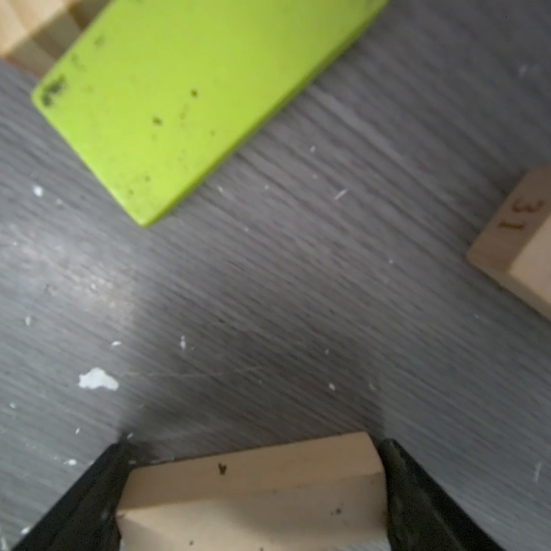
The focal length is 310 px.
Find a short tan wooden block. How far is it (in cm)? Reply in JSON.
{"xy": [298, 496], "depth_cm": 7.9}
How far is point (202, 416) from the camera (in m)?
0.093
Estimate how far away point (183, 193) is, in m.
0.063
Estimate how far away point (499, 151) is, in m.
0.072
